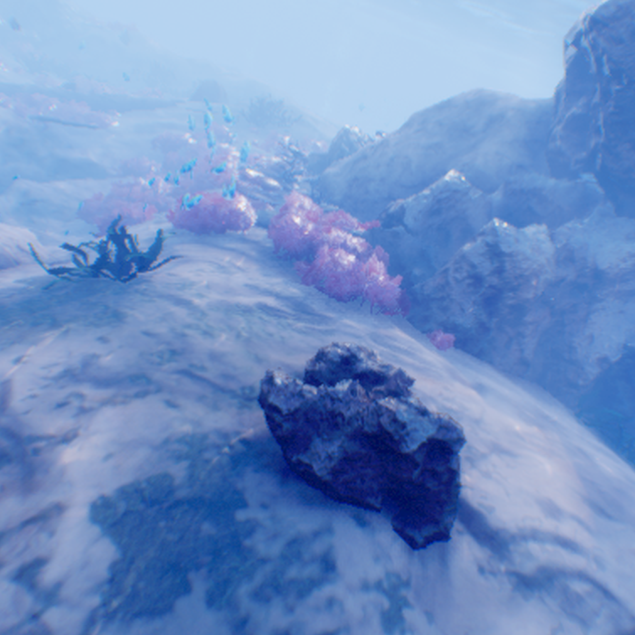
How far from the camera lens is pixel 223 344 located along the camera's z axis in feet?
21.3

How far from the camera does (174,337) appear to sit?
21.2ft

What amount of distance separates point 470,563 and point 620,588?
174 cm

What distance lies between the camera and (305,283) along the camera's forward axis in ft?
30.2

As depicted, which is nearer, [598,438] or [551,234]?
[598,438]

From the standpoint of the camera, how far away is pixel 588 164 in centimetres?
1045

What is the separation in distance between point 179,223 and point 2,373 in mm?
5681

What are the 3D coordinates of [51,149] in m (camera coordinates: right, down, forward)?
(-9.07, -5.86, 19.30)

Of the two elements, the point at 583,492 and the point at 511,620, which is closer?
the point at 511,620

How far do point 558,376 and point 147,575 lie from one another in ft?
28.4

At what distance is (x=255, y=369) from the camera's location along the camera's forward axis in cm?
612

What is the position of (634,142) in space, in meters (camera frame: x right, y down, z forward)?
(5.78, -3.19, 9.16)

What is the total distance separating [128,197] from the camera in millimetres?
16063

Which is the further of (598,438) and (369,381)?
(598,438)

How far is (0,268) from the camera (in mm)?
9426

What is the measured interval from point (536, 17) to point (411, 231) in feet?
99.1

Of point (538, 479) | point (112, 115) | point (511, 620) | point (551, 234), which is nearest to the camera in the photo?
point (511, 620)

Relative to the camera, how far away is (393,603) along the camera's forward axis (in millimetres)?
4372

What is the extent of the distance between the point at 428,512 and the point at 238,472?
172 cm

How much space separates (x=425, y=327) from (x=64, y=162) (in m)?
15.5

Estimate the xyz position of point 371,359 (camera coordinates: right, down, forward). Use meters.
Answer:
(0.57, 0.42, 5.46)

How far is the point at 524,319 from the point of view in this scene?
9928 millimetres

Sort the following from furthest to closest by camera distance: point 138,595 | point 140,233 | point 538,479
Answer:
point 140,233 → point 538,479 → point 138,595
